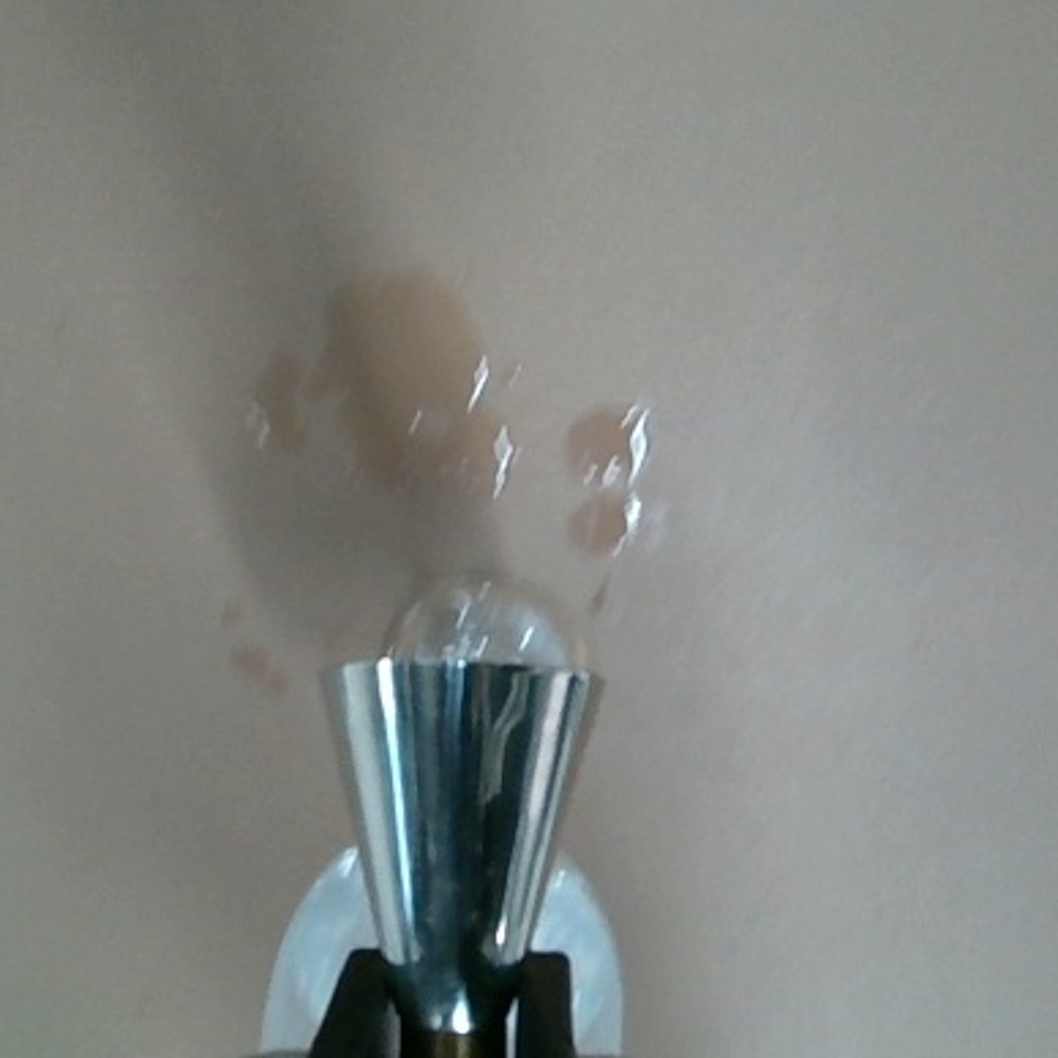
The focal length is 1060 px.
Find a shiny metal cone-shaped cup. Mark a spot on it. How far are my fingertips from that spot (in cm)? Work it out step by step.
Where the fingertips would meet: at (454, 1054), depth ~ 16.4 cm
Shiny metal cone-shaped cup: at (462, 751), depth ~ 13.6 cm
Forward = object depth - fingertip depth = 13.6 - 16.4 = -2.8 cm
Right of the fingertips ~ 0.3 cm
Down from the fingertips ~ -5.0 cm
Total distance = sqrt(forward**2 + right**2 + down**2) = sqrt((-2.8)**2 + 0.3**2 + (-5.0)**2) = 5.7 cm
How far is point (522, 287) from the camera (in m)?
0.294
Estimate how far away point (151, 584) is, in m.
0.343
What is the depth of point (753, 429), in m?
0.312
